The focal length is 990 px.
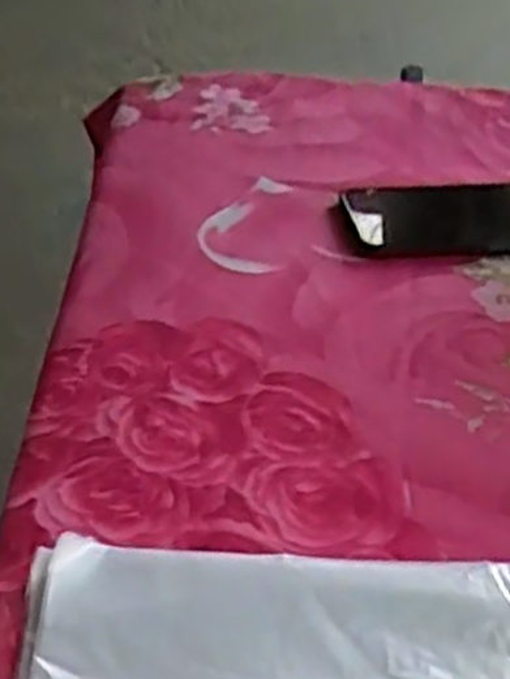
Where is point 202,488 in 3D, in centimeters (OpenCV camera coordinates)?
(-2.6, 7.3, 48.1)

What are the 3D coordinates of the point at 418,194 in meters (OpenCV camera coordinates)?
(0.108, -0.094, 0.695)

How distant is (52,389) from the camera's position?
54.5 centimetres

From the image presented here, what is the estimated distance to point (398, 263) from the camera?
0.64 meters

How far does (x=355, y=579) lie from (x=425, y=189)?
1.101 feet

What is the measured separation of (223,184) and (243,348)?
0.562ft

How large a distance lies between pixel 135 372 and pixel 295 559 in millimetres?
162

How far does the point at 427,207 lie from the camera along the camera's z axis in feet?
2.30

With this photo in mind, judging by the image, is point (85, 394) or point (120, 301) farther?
point (120, 301)

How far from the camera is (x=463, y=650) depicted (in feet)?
1.35

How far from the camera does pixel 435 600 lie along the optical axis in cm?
43.0

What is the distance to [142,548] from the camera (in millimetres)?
446

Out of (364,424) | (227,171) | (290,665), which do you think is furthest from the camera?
(227,171)

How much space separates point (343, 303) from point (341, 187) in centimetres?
13.0

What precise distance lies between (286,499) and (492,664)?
123 mm

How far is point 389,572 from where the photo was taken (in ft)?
1.45

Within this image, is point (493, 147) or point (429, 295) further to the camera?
point (493, 147)

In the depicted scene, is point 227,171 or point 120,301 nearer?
point 120,301

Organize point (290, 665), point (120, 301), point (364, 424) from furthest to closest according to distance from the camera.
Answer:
point (120, 301)
point (364, 424)
point (290, 665)

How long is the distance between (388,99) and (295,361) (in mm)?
322

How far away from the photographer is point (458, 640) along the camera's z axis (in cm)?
41.5

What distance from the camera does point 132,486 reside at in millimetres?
475

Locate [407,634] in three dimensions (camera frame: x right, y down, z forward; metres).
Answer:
(0.066, 0.126, 0.416)
